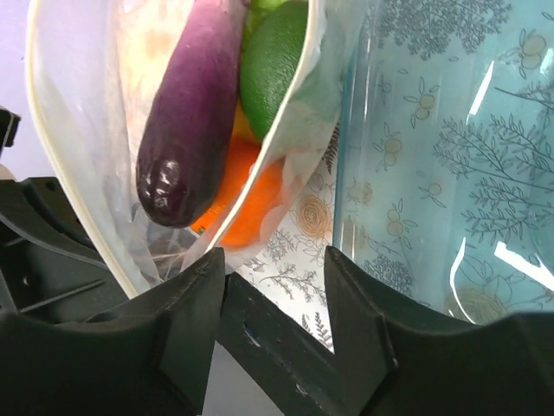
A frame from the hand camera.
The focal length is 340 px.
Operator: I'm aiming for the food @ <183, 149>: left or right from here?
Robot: left
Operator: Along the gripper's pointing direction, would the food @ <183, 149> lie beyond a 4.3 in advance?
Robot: No.
